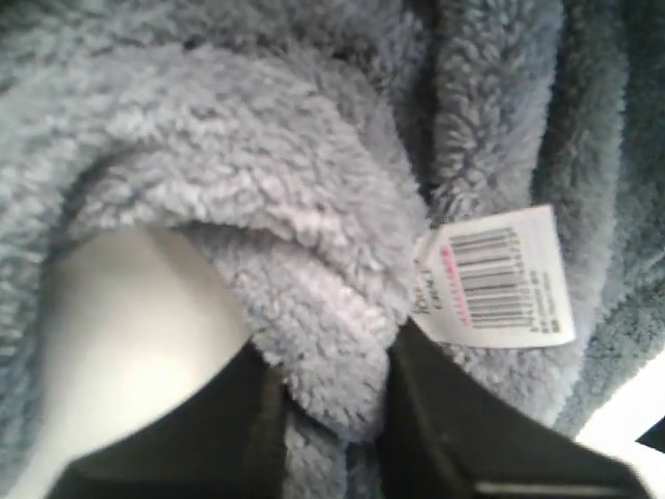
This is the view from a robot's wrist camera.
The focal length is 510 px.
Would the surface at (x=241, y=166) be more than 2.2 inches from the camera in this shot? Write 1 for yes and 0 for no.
1
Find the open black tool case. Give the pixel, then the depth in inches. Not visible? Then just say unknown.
unknown
